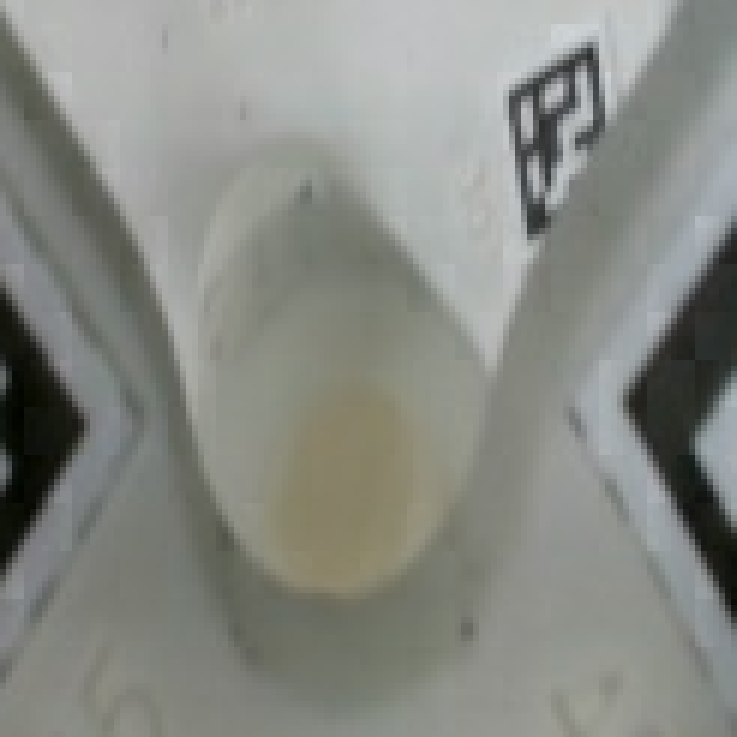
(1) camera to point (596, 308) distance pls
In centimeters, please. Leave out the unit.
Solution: 6.5
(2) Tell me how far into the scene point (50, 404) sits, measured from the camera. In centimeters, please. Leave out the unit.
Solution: 6.1
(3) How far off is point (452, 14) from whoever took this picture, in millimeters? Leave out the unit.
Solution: 205
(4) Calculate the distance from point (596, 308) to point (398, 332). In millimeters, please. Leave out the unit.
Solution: 38
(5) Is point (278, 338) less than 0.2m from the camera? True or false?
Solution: True
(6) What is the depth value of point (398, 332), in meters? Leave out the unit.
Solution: 0.102
